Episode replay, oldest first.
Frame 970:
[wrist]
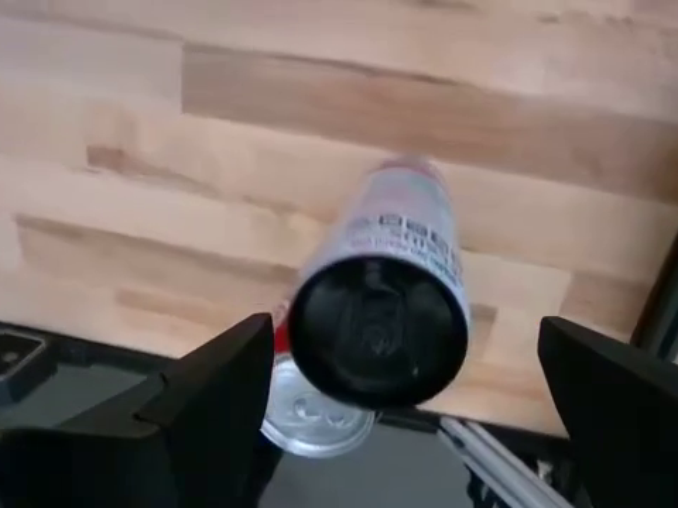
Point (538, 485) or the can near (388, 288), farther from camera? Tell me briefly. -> That's point (538, 485).
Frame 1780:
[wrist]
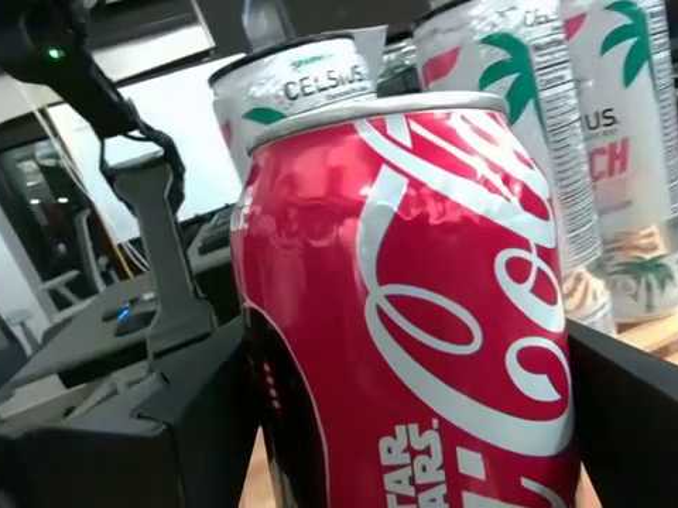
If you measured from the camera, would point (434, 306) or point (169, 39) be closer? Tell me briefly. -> Point (434, 306) is closest.
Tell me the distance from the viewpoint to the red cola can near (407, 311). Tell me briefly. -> It's roughly 70 mm from the lens.
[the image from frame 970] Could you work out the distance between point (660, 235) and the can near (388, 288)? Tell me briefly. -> ~219 mm
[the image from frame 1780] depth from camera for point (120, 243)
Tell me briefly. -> It's about 2799 mm away.
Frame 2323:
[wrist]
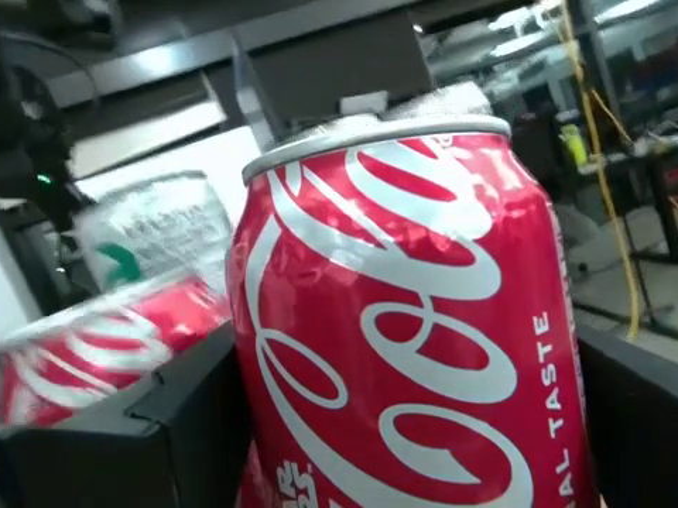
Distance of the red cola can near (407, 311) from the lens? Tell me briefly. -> Its depth is about 65 mm.
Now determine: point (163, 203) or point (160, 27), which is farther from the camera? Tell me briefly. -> Point (160, 27) is deeper.
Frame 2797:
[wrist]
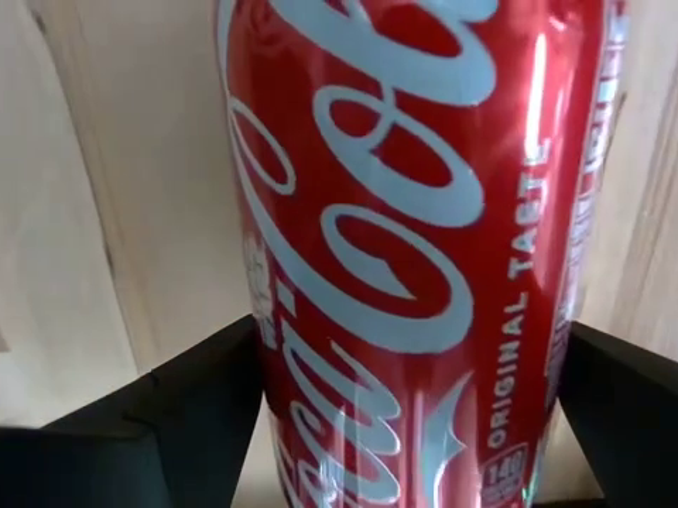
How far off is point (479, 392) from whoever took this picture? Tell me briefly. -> Looks like 72 mm.
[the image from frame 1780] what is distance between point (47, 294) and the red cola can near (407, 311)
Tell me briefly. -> Estimated: 3623 mm.
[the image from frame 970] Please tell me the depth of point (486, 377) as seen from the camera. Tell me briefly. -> Approximately 318 mm.
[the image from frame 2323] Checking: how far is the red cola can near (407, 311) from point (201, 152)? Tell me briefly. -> Straight line: 3294 mm.
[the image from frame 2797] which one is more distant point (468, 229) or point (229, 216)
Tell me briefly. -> Point (229, 216).
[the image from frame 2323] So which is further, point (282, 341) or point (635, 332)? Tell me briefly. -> Looks like point (635, 332).
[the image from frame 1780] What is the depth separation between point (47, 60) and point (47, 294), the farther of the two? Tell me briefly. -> About 2773 mm further away.
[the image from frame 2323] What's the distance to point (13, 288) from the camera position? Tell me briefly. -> The camera is 3045 mm from point (13, 288).
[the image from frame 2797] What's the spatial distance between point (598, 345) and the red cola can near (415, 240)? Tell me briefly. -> Just about 48 mm.
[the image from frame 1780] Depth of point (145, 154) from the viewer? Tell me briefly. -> 571 mm, roughly.
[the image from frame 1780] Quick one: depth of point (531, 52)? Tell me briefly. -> 152 mm, roughly.
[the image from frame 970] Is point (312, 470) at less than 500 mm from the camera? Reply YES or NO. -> YES
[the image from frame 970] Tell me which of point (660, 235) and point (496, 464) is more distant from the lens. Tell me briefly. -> Point (496, 464) is further.
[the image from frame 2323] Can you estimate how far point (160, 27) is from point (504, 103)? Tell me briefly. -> ~2575 mm
